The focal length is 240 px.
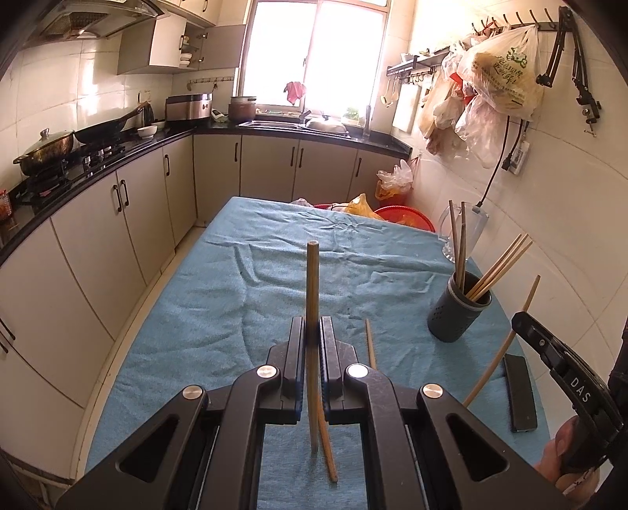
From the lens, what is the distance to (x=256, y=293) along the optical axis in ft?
1.234

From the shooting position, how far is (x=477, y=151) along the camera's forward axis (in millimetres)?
598

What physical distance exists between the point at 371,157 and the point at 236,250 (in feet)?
4.090

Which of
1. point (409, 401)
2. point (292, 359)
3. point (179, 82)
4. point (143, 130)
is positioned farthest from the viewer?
point (179, 82)

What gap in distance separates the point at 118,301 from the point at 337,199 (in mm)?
1442

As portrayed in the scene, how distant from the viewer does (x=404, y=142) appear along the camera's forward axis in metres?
1.442

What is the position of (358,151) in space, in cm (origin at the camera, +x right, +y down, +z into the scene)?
(29.2, -68.5, 137.7)

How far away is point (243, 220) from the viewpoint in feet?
1.785

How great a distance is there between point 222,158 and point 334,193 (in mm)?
794

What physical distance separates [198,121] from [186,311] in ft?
5.050

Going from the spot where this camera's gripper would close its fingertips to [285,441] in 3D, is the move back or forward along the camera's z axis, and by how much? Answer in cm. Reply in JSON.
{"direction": "forward", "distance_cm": 7.7}

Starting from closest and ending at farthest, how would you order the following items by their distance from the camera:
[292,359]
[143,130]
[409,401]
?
[409,401], [292,359], [143,130]

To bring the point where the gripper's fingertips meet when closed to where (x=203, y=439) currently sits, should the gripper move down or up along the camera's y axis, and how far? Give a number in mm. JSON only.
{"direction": "down", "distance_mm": 19}

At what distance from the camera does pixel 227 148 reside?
1379 mm

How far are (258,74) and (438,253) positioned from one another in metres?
2.001

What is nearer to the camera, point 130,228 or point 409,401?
point 409,401

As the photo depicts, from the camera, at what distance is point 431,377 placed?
0.968ft

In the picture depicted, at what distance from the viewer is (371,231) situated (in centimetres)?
60.0

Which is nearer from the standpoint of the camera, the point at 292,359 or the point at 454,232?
the point at 292,359

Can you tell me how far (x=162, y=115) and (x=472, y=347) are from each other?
7.840ft

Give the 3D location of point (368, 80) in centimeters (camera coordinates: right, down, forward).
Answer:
(46.6, -149.1, 153.4)

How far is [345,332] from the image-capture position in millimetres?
346

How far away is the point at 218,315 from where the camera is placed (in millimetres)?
329

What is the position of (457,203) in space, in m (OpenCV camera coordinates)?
(0.601, -0.239, 0.849)

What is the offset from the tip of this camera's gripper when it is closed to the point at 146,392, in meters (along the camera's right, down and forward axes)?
(-0.200, 0.124, 0.077)

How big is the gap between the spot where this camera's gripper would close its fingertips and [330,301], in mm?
265
